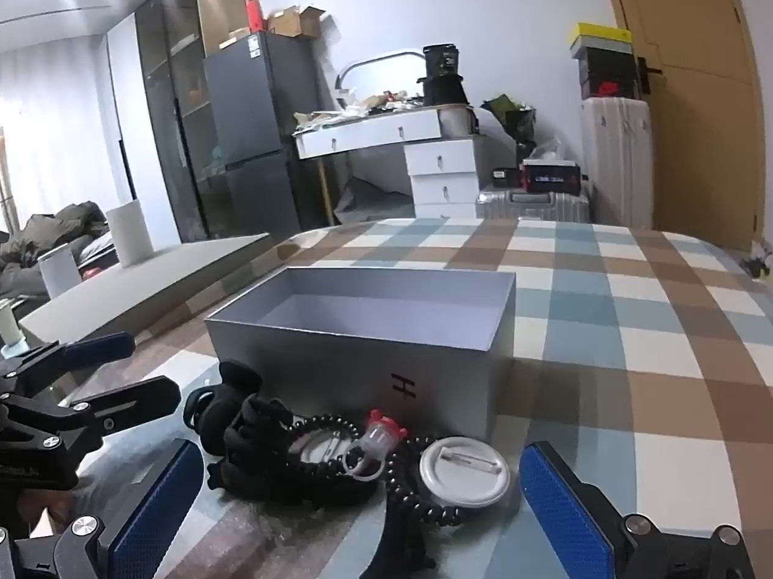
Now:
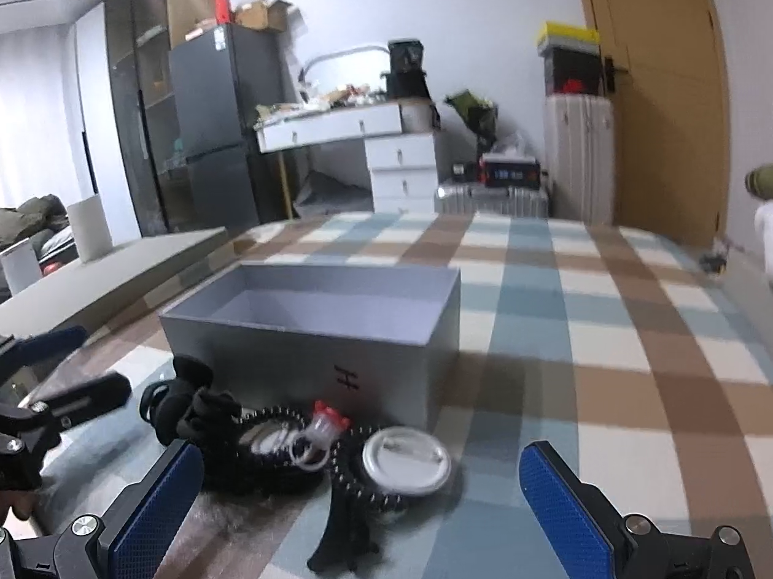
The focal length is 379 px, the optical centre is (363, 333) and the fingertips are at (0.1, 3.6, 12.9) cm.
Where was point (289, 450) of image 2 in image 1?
[342, 460]
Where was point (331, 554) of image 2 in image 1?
[385, 569]
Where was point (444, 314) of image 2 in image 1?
[503, 319]
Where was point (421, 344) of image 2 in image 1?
[482, 350]
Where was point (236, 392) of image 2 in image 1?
[286, 400]
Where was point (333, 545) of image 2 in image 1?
[386, 560]
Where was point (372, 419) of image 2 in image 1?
[429, 429]
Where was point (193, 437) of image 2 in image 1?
[240, 445]
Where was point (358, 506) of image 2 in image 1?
[414, 520]
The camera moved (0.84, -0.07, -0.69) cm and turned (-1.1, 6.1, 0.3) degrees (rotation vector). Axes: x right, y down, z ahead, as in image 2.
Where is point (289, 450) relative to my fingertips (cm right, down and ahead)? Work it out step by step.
Same point in image 1: (342, 460)
Lens distortion: too large to triangulate
Estimated depth ≈ 18.3 cm
Right of the camera ≈ -3.8 cm
Down from the camera ≈ 5.9 cm
From the fingertips = (right, down, depth) - fingertips = (-3.8, 5.9, 18.3) - (0.1, 3.6, 12.9) = (-3.9, 2.3, 5.4) cm
Between the fingers? no
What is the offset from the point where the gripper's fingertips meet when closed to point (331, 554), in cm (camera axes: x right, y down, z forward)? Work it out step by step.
Same point in image 1: (385, 569)
Lens distortion: too large to triangulate
Estimated depth ≈ 13.9 cm
Right of the camera ≈ -1.3 cm
Down from the camera ≈ 9.3 cm
From the fingertips = (right, down, depth) - fingertips = (-1.3, 9.3, 13.9) - (0.1, 3.6, 12.9) = (-1.4, 5.7, 1.0) cm
Between the fingers? no
